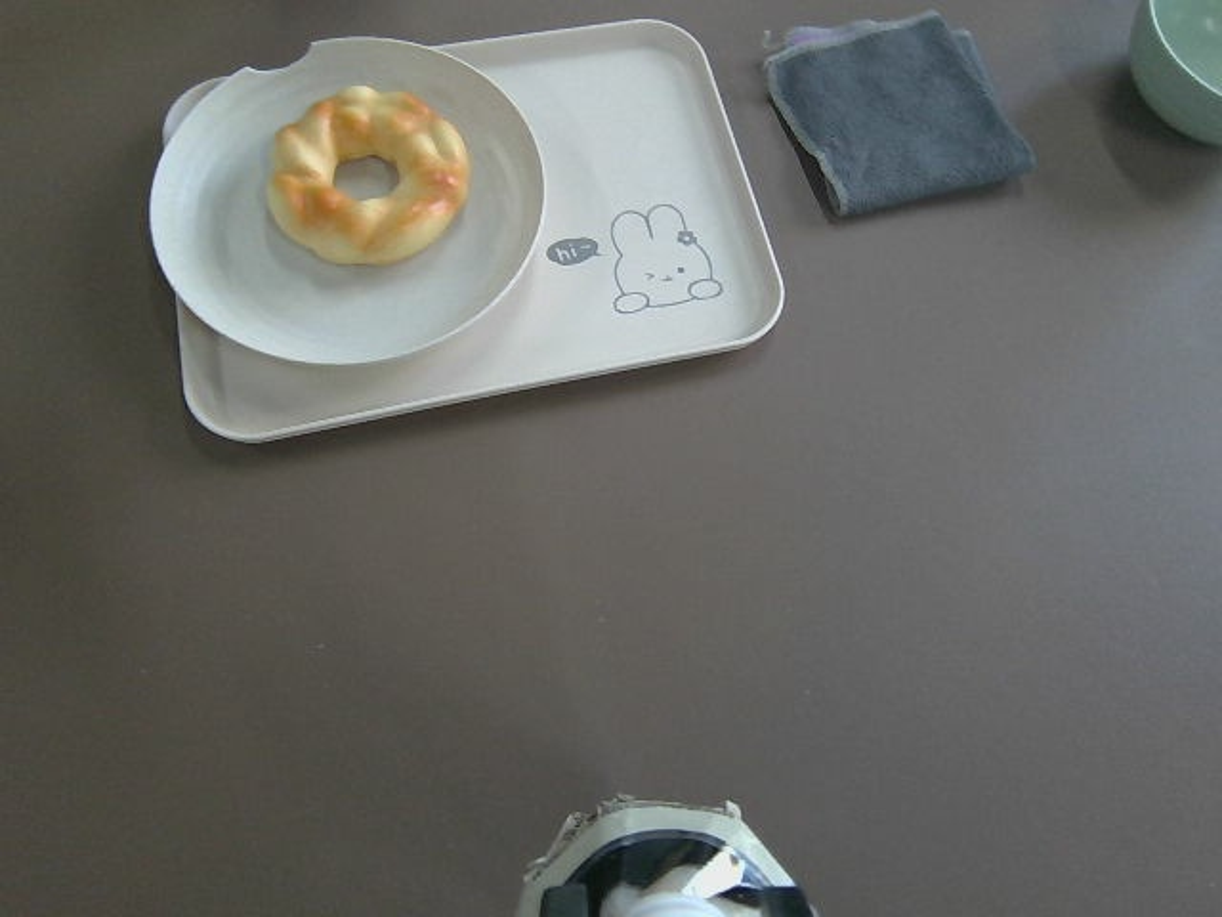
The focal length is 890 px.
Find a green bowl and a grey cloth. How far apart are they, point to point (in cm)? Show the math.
Green bowl: pixel (1159, 42), depth ≈ 49.7 cm
Grey cloth: pixel (888, 104), depth ≈ 52.2 cm
Offset in the image plane ≈ 14.8 cm
Depth offset = 52.2 - 49.7 = 2.5 cm
Total distance = √(offset in the image plane² + depth offset²) = √(14.8² + 2.5²) = 15.0 cm
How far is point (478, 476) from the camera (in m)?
0.435
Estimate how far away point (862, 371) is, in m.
0.470
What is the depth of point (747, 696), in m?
0.408
